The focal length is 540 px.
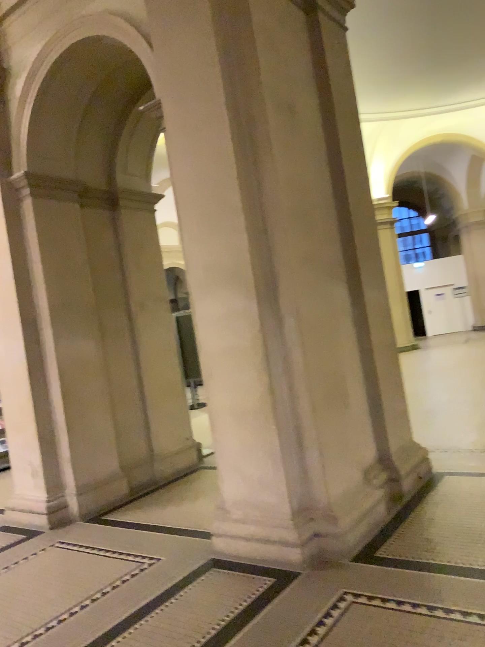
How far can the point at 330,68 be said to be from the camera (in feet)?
14.5

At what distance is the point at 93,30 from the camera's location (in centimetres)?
421

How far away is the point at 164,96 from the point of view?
3.75m

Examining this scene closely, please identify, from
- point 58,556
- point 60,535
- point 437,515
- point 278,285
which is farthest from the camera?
point 60,535

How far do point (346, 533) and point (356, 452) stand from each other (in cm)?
69

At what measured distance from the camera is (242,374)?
11.5ft

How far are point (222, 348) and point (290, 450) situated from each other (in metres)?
0.79

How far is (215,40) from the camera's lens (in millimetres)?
3445

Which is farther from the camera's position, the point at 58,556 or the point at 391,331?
the point at 391,331

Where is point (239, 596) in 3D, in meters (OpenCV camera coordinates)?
(-0.01, 1.58, 3.04)

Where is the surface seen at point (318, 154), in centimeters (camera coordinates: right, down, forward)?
(58, -123, 408)

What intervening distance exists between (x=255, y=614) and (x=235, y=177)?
99.2 inches

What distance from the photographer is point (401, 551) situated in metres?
3.25

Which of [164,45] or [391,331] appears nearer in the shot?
[164,45]

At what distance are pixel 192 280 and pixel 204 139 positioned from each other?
3.08ft

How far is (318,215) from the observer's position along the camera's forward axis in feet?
12.6

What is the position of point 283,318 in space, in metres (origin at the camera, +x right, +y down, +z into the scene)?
(0.27, 0.01, 3.45)

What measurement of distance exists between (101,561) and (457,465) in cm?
298

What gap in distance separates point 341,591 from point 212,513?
5.57 ft

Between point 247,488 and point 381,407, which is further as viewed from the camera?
point 381,407

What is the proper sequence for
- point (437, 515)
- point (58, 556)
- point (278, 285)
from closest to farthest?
point (278, 285) → point (437, 515) → point (58, 556)

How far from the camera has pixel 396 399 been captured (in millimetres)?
4516

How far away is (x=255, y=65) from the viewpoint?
11.4 ft
